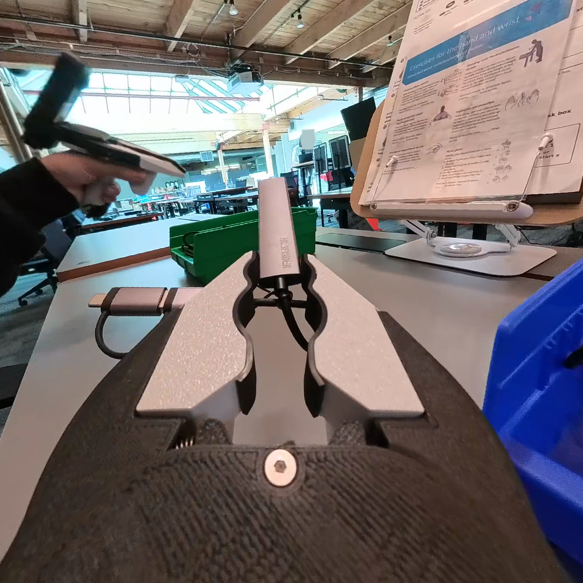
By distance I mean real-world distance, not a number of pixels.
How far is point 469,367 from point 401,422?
0.720 feet

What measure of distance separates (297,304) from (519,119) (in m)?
0.42

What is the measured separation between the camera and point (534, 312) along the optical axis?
0.12 metres

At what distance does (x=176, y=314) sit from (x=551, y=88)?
19.36 inches

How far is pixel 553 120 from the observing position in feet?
1.06

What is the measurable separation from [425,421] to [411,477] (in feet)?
0.05

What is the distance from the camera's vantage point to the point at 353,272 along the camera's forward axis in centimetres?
48.2

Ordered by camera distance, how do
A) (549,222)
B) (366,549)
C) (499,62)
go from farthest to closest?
(499,62) > (549,222) > (366,549)

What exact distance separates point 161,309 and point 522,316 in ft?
0.73

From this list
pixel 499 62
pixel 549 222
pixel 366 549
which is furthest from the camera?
pixel 499 62

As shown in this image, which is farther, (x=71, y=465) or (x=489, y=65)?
(x=489, y=65)

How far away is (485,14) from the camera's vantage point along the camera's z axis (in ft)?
1.28

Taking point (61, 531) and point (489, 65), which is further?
point (489, 65)

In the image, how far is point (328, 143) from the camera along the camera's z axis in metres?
2.94

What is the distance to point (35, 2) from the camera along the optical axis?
316.2 cm

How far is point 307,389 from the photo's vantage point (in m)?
0.08

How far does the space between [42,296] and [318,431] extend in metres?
4.07

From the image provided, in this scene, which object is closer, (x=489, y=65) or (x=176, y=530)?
(x=176, y=530)

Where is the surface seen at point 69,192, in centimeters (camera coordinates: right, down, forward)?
(-30.7, -13.8, 35.4)

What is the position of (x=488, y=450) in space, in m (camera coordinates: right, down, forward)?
(0.041, 0.033, 0.060)

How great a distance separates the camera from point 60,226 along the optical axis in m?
1.39

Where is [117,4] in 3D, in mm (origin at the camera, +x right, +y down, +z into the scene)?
(-2384, -3923, 3397)

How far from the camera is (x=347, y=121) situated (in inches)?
76.69
